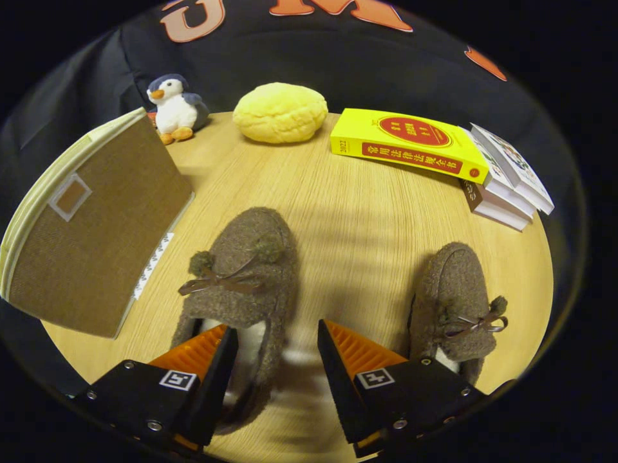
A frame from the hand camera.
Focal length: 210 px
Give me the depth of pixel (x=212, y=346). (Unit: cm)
9.3 cm
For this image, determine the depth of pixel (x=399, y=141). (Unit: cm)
27.8 cm
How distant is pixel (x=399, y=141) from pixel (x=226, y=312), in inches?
13.1 in
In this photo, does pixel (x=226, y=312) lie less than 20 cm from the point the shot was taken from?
yes
